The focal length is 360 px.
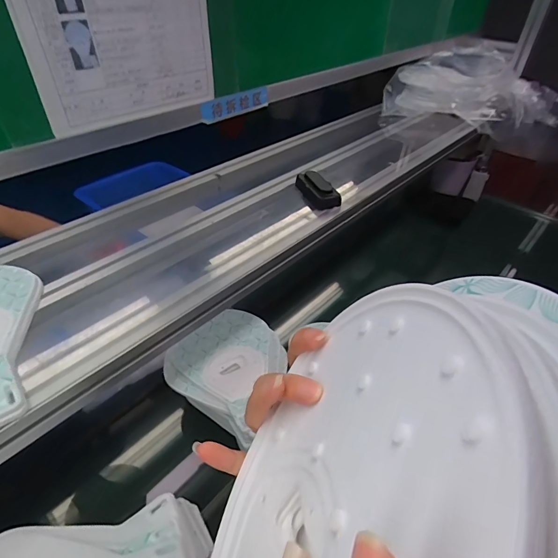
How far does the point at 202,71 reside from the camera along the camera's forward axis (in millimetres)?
473

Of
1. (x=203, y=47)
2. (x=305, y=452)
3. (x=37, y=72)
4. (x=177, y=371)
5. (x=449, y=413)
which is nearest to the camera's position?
(x=449, y=413)

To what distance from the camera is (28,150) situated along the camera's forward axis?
1.222 ft

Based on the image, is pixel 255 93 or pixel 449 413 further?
pixel 255 93

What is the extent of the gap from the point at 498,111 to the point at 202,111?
826mm

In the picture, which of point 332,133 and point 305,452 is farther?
point 332,133

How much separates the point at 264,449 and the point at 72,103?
388 mm

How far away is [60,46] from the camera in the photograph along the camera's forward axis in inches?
13.80

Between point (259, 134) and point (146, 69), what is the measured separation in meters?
1.03

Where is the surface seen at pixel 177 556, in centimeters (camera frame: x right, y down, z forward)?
(-9.3, 25.4, 33.4)

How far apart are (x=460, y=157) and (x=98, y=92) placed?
1.08m

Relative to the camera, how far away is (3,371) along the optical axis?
1.177 feet

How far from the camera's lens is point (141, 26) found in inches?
15.53

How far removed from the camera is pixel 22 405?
34.1 cm

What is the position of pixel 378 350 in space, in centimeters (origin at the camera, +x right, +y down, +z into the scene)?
(4.7, 3.4, 17.2)

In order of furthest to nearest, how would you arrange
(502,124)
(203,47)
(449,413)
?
(502,124) → (203,47) → (449,413)

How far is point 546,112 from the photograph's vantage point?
0.95 metres

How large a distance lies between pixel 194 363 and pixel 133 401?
186 mm

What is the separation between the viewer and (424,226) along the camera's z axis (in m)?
1.30

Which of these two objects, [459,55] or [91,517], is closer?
[91,517]

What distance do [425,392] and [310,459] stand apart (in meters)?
0.08

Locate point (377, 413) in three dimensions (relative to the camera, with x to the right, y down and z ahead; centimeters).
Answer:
(4.0, 5.5, 14.9)

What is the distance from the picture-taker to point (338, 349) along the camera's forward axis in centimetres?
20.9
